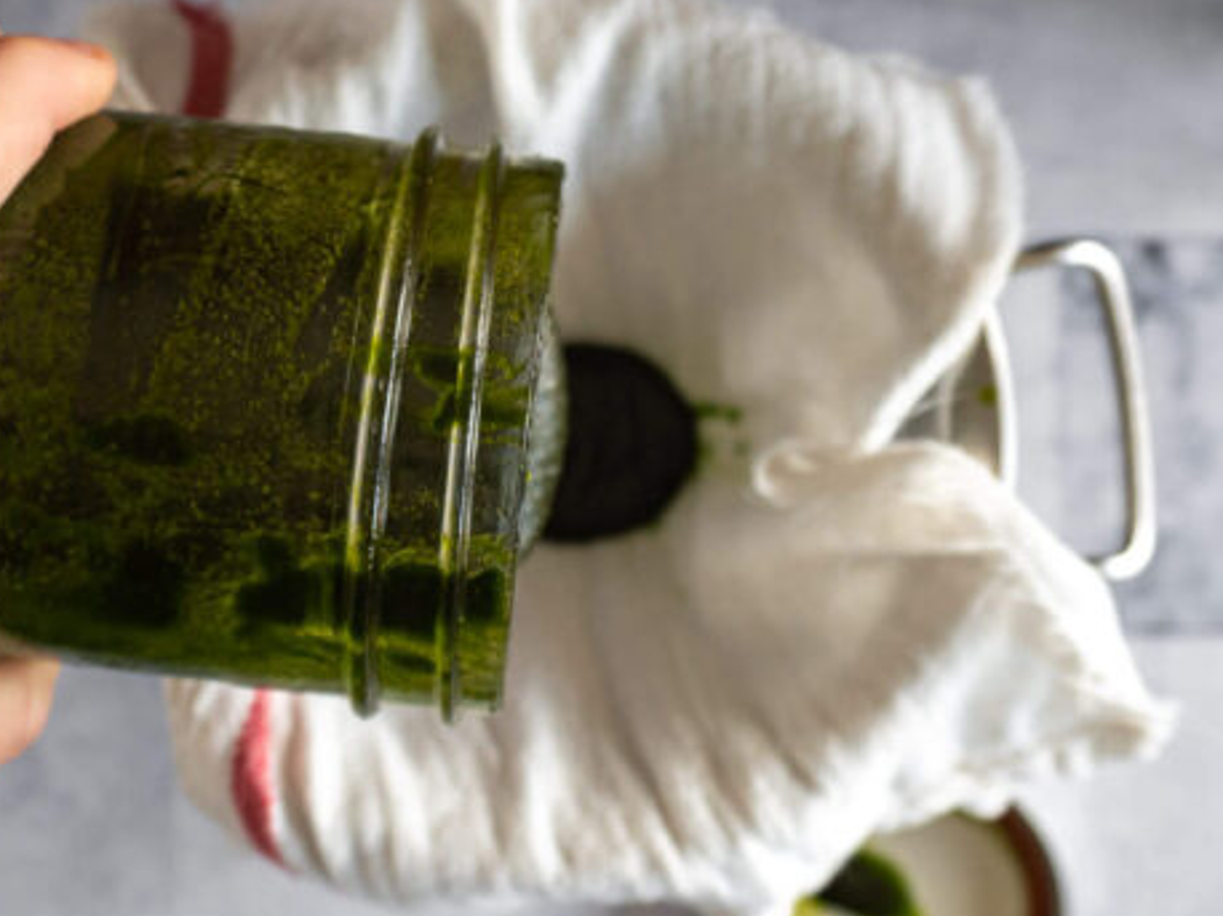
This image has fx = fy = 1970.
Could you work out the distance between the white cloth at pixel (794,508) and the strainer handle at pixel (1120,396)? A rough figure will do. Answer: 10cm
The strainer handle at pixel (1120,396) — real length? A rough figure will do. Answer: 7cm
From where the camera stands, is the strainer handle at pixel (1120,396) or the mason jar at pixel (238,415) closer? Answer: The mason jar
